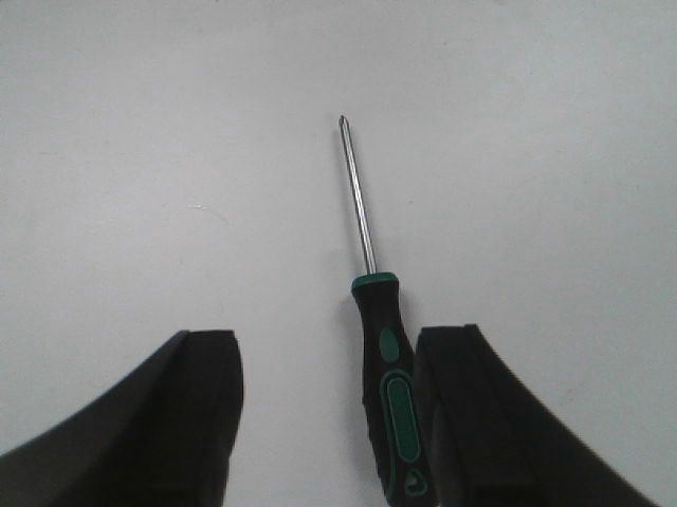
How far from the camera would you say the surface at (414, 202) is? It's roughly 30.1 cm from the lens.
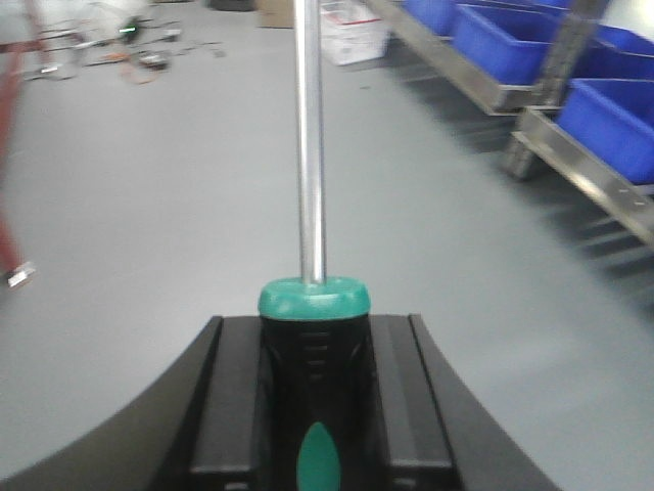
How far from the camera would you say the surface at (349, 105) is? It's roughly 240.3 cm from the lens.
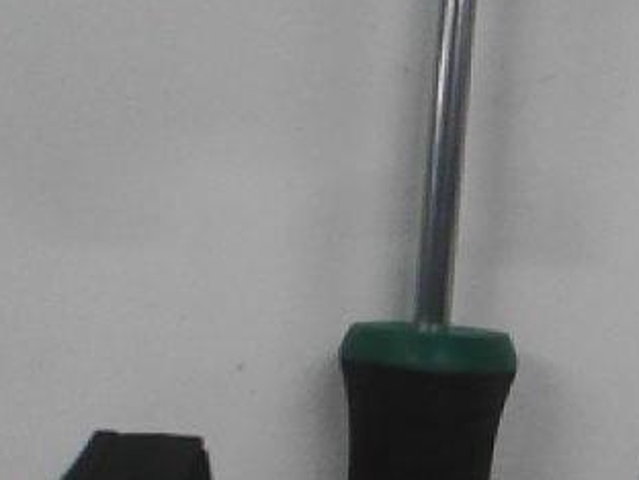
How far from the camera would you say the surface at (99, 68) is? It's roughly 17.6 cm from the lens.
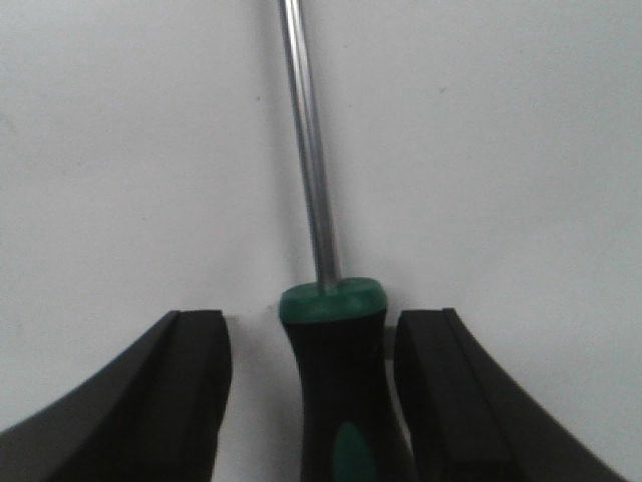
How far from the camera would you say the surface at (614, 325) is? It's roughly 13.8 cm from the lens.
